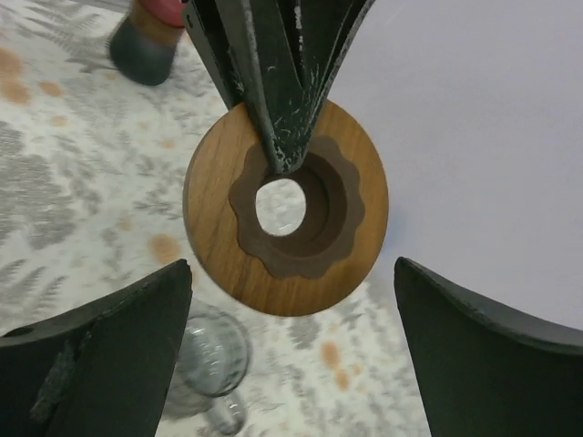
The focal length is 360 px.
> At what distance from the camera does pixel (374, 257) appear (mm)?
~176 mm
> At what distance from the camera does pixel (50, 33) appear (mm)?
~453 mm
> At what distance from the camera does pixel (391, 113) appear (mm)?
~589 mm
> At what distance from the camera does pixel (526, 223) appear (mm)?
~484 mm
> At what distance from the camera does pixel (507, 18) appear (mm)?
~452 mm
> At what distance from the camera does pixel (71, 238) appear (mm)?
~377 mm
